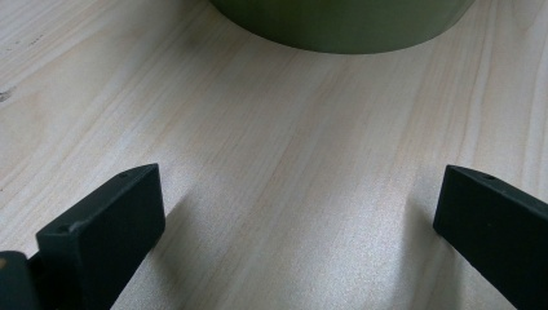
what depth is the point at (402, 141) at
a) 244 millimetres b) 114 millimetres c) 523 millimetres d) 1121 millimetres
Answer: b) 114 millimetres
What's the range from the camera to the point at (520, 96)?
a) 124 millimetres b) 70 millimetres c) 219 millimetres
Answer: a) 124 millimetres
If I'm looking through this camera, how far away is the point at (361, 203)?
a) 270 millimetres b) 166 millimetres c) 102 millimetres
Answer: c) 102 millimetres
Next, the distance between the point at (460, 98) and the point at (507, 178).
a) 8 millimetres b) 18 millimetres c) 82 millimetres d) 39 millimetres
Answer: d) 39 millimetres
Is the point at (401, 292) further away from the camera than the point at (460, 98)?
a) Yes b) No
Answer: b) No
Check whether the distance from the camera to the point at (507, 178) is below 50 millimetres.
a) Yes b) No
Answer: b) No
